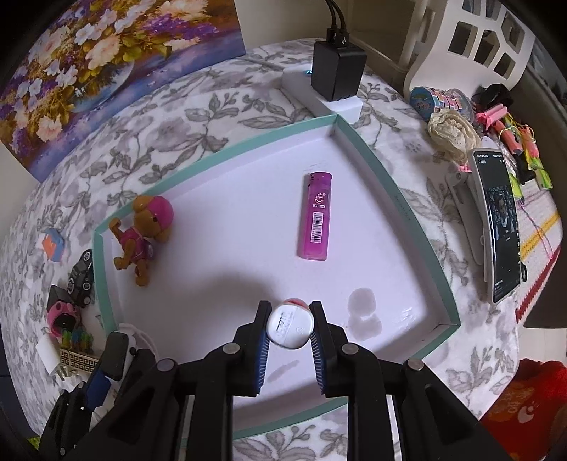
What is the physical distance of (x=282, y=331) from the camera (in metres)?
0.092

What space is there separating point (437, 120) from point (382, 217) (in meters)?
0.191

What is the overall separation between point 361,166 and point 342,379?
0.191 m

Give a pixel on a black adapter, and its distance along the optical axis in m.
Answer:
(336,71), 0.151 m

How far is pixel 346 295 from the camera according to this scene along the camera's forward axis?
17.1cm

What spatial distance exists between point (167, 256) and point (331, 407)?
191 millimetres

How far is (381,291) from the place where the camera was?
0.170 m

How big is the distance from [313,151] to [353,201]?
0.068m

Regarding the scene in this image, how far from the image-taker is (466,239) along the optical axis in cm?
18.0

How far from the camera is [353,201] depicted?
192mm

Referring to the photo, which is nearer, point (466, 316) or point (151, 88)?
point (466, 316)

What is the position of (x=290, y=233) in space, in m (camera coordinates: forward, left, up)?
(0.186, -0.002, 0.014)

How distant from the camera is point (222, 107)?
0.776ft

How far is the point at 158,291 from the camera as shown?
17.7cm

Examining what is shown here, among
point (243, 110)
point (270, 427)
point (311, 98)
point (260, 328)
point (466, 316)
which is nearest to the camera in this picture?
point (260, 328)

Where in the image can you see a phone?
(499, 227)

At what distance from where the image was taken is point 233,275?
17.9 cm

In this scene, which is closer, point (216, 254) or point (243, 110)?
point (216, 254)

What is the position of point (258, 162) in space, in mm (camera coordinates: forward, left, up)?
(206, 29, 88)
